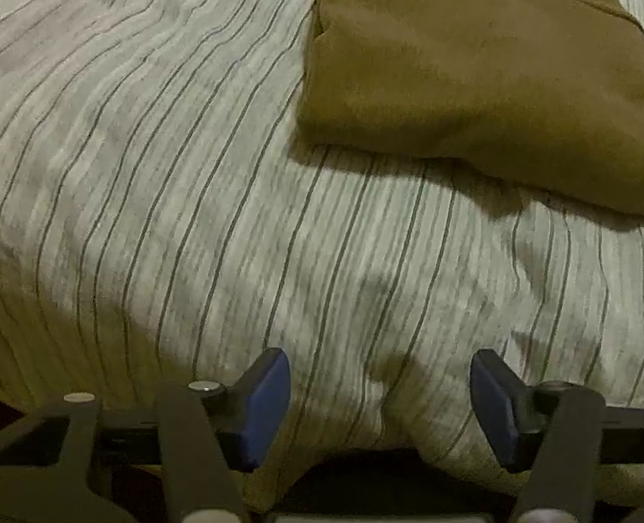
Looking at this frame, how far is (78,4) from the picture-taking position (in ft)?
1.166

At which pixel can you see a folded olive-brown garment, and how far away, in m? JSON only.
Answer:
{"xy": [486, 85], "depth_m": 0.261}

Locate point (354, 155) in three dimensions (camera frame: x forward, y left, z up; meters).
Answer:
(0.278, -0.016, 0.052)

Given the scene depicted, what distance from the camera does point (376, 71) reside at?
267 mm

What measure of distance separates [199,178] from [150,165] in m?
0.026

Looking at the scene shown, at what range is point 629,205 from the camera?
0.275m

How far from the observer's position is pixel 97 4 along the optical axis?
360 mm

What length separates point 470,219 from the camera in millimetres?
265

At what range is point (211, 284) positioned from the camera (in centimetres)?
25.1

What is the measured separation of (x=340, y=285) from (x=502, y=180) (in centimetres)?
10.4

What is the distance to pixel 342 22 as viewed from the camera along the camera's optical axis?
0.284 m

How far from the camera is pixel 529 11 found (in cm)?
31.5

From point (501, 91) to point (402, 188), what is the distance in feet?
0.225

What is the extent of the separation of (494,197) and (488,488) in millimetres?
146

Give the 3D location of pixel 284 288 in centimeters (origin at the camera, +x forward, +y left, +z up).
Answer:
(25.0, 1.6, -1.2)
